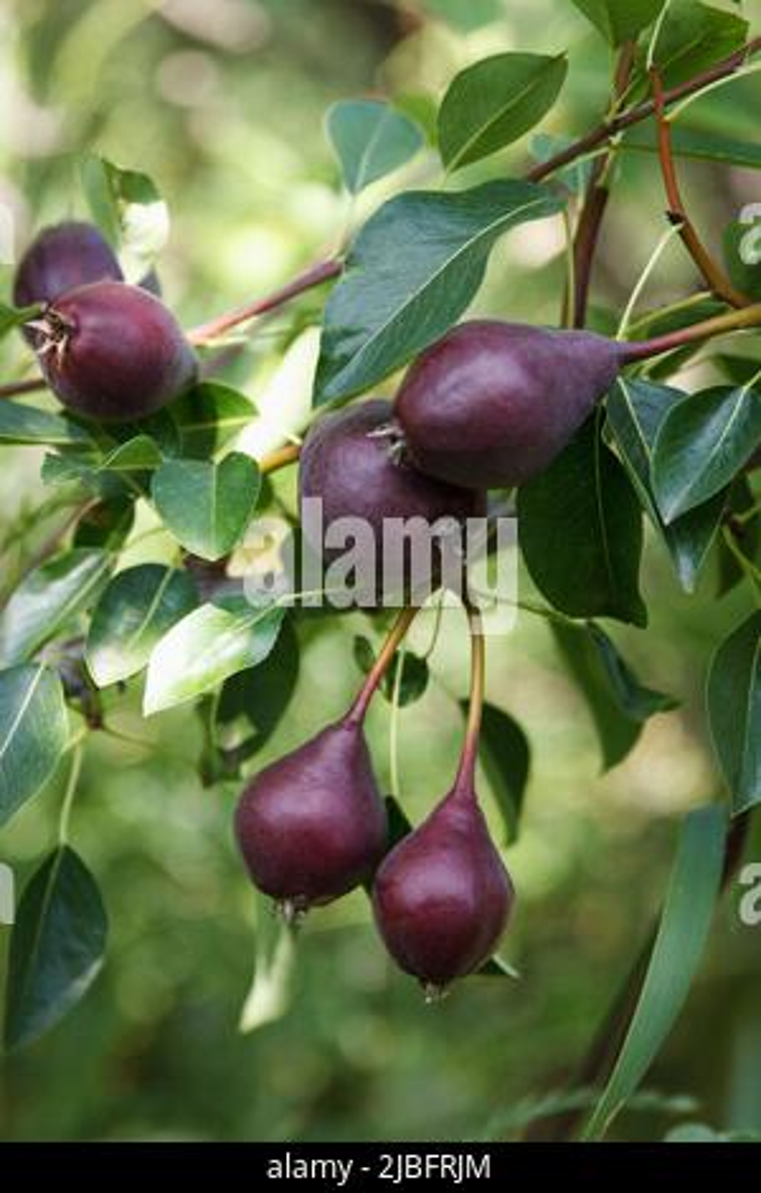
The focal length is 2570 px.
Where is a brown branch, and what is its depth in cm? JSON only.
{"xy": [594, 204], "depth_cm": 85.5}
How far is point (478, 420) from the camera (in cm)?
70.5
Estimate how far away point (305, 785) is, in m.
0.75
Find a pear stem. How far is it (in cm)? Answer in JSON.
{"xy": [473, 704], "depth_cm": 78.1}
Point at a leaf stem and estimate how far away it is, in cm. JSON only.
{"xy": [681, 209], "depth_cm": 76.2}
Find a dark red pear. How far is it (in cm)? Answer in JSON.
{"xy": [500, 399], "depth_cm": 70.6}
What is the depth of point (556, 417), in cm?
71.9
